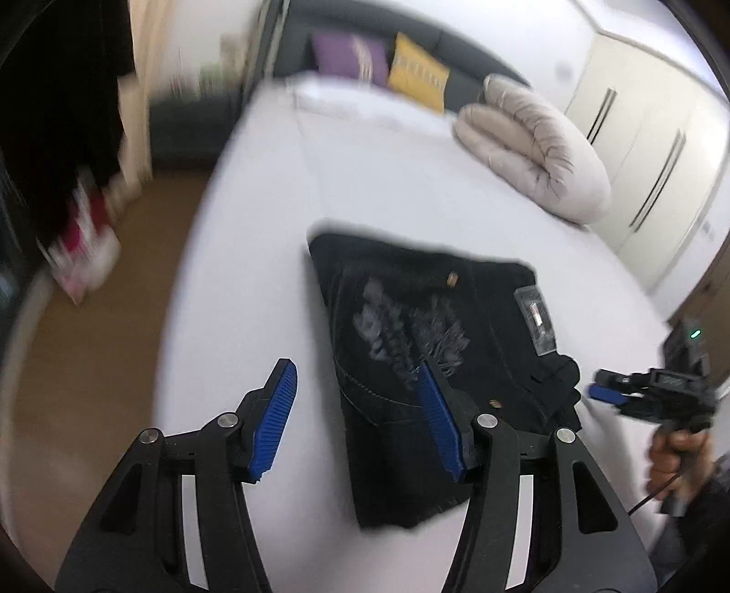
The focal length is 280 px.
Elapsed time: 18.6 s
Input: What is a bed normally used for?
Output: It is normally used for sleeping or resting.
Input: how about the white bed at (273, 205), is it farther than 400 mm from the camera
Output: No.
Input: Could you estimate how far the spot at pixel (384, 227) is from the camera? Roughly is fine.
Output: Roughly 347 mm from the viewpoint.
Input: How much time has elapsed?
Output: 18.6 seconds
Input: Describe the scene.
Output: A dark piece of fabric with a grey design lies on a white bed in a bedroom. Purple and yellow pillows and a rolled-up comforter are near the headboard, with white cabinets on the right. Black gripper fingers with blue pads are in the foreground, and a hand holds another gripper at the right edge.
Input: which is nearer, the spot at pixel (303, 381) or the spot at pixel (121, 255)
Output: The spot at pixel (303, 381).
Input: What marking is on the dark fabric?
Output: It has a grey, leafy-looking printed design.
